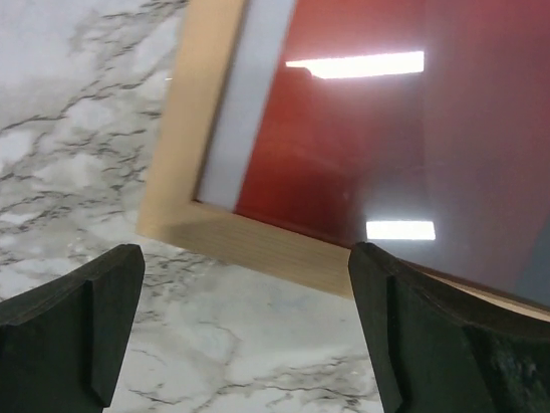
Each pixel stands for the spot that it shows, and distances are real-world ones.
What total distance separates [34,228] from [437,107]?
0.195m

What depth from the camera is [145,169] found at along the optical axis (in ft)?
0.599

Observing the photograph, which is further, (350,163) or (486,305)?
(350,163)

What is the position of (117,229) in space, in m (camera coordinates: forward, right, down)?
(0.190, -0.077, 0.011)

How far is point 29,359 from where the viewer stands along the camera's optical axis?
7.6 cm

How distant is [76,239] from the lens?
192 millimetres

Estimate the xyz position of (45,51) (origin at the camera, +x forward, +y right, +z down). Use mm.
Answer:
(169, -102, -69)

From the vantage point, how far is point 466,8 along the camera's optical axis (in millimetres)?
152

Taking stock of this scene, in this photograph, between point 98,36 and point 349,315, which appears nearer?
point 98,36

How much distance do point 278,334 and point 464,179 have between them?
0.377ft

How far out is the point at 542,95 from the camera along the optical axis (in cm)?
16.0

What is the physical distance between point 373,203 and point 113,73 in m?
0.128

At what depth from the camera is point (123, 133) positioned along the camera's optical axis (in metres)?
0.178

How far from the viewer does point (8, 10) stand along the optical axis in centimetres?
16.5

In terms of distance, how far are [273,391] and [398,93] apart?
0.162 meters

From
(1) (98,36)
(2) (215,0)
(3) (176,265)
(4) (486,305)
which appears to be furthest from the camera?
(3) (176,265)

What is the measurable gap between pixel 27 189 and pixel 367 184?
16.1 centimetres

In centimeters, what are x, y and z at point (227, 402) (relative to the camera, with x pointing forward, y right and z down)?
(21.4, -2.6, 10.7)

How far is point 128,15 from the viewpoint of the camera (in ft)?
0.540

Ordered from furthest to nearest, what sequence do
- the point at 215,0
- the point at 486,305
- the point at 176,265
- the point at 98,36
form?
the point at 176,265, the point at 98,36, the point at 215,0, the point at 486,305

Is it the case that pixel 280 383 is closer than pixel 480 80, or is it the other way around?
pixel 480 80

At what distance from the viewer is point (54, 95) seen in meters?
0.174

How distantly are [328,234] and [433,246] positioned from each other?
4.7 cm
